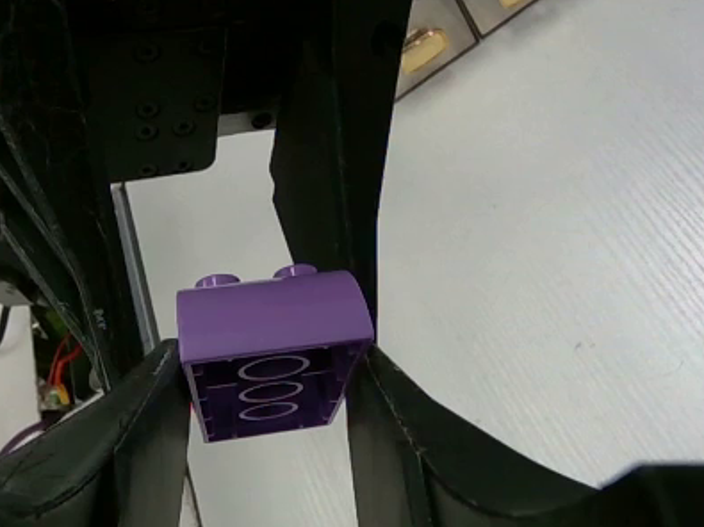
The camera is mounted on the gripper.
Question: Is point (368,0) set back farther from the camera than point (510,337)? Reply YES or NO.
Answer: NO

Question: Looking at this photo, what's the depth of point (567,372)?
Answer: around 39.2 centimeters

Question: So how far away from us is point (268,442) in this picture?
Answer: around 45.7 centimeters

Question: Quick one: depth of point (268,405)?
Answer: around 14.9 centimeters

Question: is point (539,275) closer than 90 centimeters to the camera
Reply YES or NO.
Answer: YES

Question: Any idea how far point (368,0) is from point (154,483)?
Answer: around 10.1 centimeters

Question: If I'm looking through this camera, how far away is point (154,483)?
Answer: around 10.5 centimeters

Question: Distance between point (539,275) and point (510,337) please
Answer: around 4.1 centimeters

